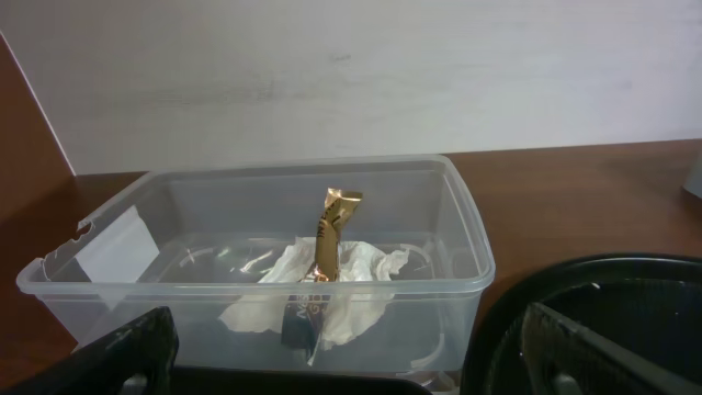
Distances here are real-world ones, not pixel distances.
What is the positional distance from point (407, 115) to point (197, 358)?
0.47 metres

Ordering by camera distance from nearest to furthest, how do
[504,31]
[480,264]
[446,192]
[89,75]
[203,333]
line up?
[480,264]
[203,333]
[446,192]
[504,31]
[89,75]

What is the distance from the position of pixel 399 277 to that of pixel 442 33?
0.38 metres

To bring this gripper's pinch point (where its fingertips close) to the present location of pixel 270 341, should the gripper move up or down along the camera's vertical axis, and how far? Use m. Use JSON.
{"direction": "down", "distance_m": 0.070}

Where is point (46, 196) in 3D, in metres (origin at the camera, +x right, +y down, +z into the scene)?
(-0.522, -0.003, 0.603)

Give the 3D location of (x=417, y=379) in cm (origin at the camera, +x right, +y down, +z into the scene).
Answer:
(4.8, 13.2, 25.9)

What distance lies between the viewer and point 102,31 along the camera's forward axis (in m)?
0.54

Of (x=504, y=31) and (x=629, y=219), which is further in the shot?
(x=504, y=31)

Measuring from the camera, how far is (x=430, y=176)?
0.36m

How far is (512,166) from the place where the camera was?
1.837 ft

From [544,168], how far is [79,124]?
0.78m

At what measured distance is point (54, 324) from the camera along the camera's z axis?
0.34 meters

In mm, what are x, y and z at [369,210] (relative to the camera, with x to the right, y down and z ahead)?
(19, 13, 394)

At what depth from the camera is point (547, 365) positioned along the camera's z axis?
84 millimetres

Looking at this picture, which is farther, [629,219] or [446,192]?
[629,219]

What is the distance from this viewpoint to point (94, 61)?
567 mm

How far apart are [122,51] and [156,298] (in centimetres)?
50.8

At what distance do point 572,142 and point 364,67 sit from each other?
1.239 feet

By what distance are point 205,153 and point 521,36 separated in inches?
21.79

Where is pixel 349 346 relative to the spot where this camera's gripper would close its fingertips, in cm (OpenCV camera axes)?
(-0.1, 7.9, 17.6)

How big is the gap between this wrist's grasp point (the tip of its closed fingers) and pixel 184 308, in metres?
0.18

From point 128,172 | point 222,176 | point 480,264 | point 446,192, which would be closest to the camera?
point 480,264

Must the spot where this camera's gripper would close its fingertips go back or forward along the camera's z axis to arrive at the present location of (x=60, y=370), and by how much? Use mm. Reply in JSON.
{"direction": "back", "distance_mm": 33}

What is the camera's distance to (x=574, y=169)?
53.4cm

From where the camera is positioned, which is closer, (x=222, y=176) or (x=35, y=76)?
(x=222, y=176)

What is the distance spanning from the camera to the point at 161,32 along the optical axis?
21.36 inches

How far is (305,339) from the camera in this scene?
26.2cm
